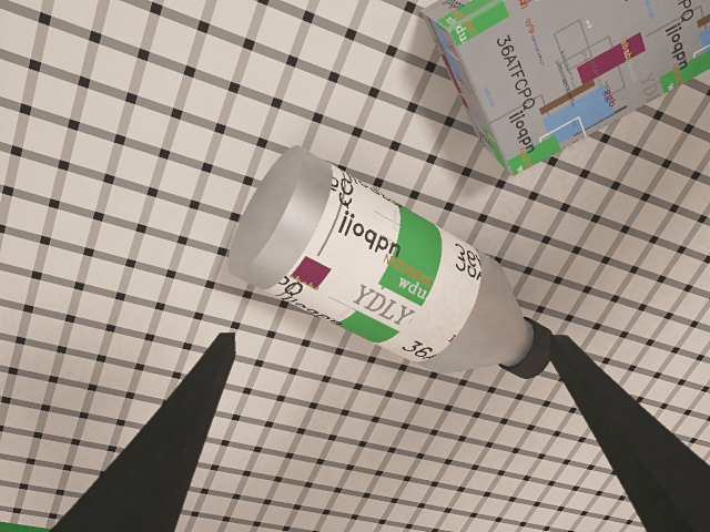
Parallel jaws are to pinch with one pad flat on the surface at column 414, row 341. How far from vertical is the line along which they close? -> 22 degrees.
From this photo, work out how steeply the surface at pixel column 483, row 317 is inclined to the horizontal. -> 26 degrees.
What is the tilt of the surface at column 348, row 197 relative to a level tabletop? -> 62 degrees.
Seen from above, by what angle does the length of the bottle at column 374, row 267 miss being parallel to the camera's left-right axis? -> 34 degrees.
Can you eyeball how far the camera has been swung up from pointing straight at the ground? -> 30 degrees.
